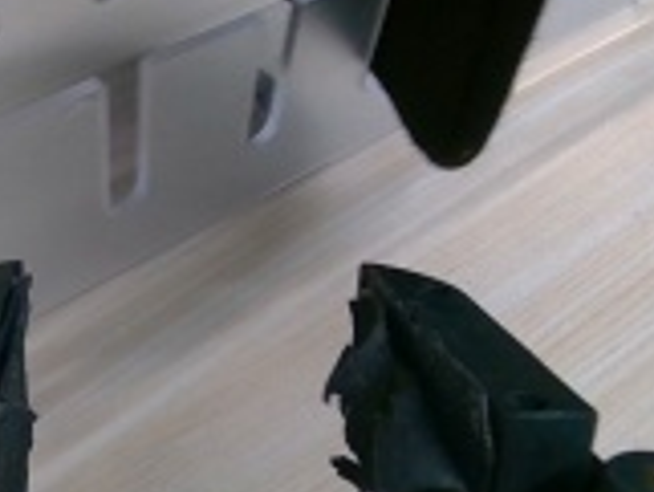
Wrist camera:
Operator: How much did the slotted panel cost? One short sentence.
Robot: I can't tell its price from the photo.
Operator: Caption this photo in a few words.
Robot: Worn dark gripper near a slotted grey panel
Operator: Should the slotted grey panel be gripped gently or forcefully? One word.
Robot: Gently
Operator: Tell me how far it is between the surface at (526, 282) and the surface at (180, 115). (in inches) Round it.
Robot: 4
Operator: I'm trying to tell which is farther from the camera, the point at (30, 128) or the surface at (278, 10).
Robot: surface at (278, 10)
